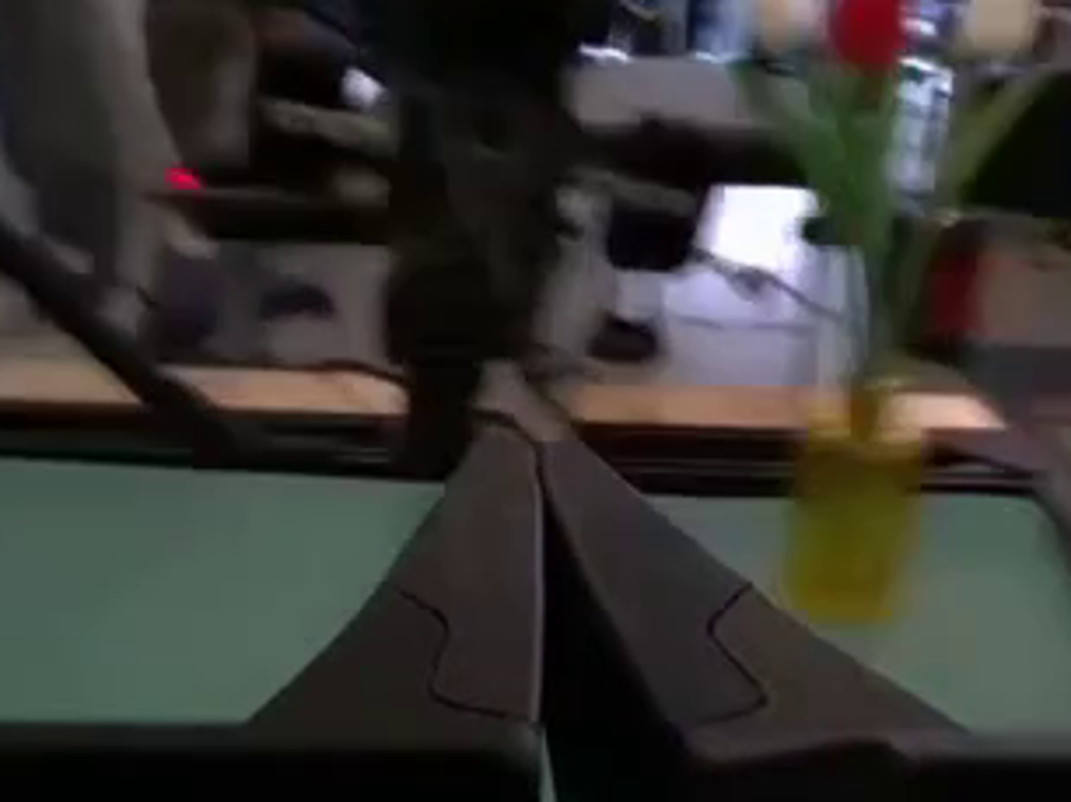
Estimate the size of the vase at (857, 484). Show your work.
Physical size: about 12.0 cm
Edges: (843, 620), (868, 390)
Size in the image = sqrt((868 - 843)^2 + (620 - 390)^2) = 231 px
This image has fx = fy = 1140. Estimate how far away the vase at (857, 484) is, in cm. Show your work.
Distance = focal length * physical size / size in the image = 1140 * 12.0 / 231 = 59.2 cm
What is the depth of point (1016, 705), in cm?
52.7
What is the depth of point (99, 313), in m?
0.69
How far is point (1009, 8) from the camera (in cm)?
53.0
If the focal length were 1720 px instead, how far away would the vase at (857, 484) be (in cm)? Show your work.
Distance = focal length * physical size / size in the image = 1720 * 12.0 / 231 = 89.4 cm
